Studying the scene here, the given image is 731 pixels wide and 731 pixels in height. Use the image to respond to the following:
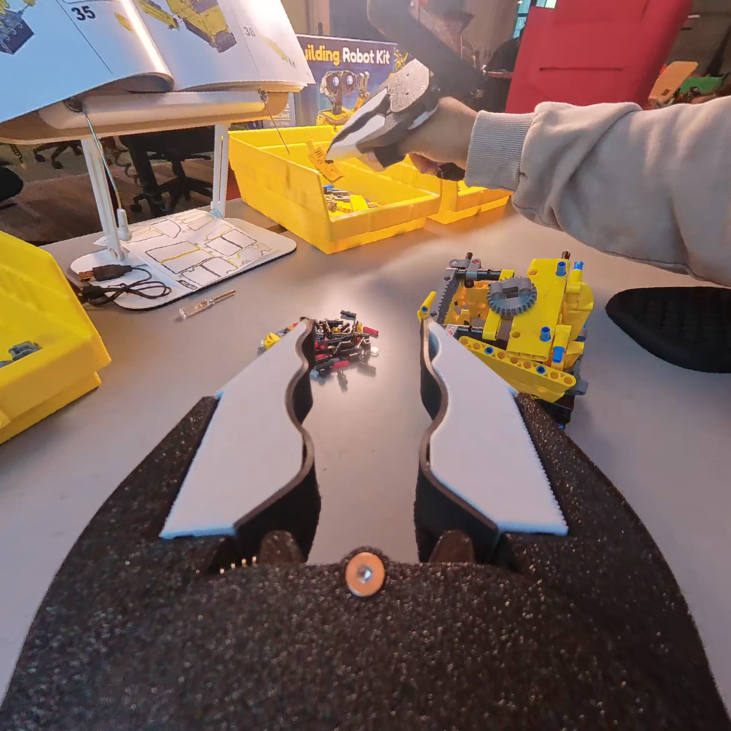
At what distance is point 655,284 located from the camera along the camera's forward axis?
0.422 m

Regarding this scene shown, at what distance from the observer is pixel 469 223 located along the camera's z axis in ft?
1.845

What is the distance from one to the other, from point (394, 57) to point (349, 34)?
0.089 meters

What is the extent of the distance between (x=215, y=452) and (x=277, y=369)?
0.033 meters

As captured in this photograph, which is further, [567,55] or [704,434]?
[567,55]

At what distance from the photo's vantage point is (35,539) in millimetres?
187

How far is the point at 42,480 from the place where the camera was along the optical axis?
212mm

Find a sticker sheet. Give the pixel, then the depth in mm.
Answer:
(206, 247), 425 mm

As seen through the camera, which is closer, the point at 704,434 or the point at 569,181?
the point at 704,434

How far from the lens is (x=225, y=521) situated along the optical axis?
0.064 m

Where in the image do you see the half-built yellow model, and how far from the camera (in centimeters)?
(518,317), 20.5 centimeters

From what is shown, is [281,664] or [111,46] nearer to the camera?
[281,664]

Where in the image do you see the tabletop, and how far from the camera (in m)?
(386, 414), 0.256 m

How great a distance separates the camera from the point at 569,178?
316mm

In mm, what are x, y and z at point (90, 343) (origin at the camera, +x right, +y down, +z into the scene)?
(-184, -15, 233)

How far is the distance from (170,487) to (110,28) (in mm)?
347

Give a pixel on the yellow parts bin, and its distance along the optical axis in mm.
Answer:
(307,199), 419 mm

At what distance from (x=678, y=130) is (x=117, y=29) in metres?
0.439

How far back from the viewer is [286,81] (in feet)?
1.226

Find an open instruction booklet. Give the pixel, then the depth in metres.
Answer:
(114, 19), 0.246 metres

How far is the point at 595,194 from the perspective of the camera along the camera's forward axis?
0.312 m

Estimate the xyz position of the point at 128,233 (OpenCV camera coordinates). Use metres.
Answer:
(-0.246, -0.138, 0.360)
